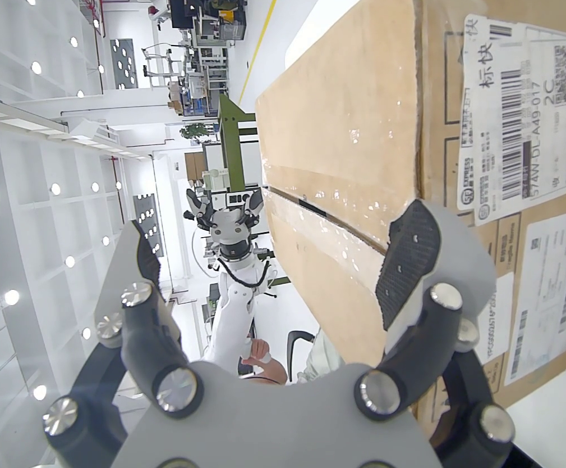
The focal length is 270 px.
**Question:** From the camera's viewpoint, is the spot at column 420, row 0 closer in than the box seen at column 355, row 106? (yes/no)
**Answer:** yes

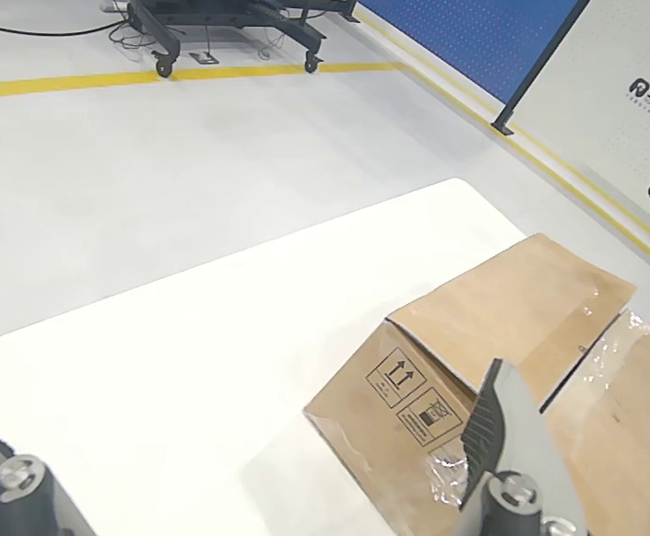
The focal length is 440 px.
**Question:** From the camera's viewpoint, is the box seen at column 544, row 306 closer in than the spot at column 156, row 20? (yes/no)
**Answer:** yes

